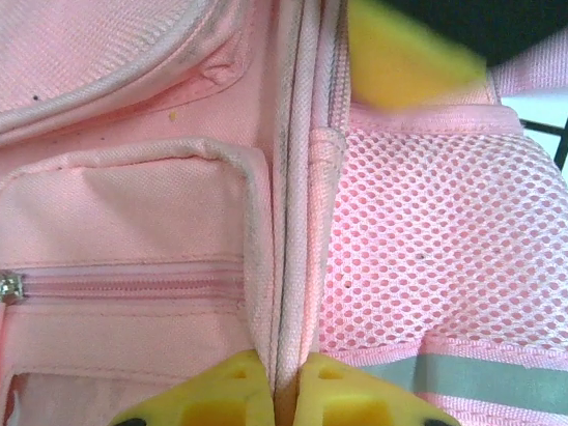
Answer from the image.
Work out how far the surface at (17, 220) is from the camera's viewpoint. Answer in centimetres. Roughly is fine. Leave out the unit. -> 14
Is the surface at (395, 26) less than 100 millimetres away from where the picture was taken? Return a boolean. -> True
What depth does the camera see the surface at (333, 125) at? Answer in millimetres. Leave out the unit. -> 100
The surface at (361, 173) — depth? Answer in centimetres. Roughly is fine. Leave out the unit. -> 13
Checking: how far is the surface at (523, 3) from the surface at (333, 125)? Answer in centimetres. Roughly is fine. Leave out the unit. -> 4
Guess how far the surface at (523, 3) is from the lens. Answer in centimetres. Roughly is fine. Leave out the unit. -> 7
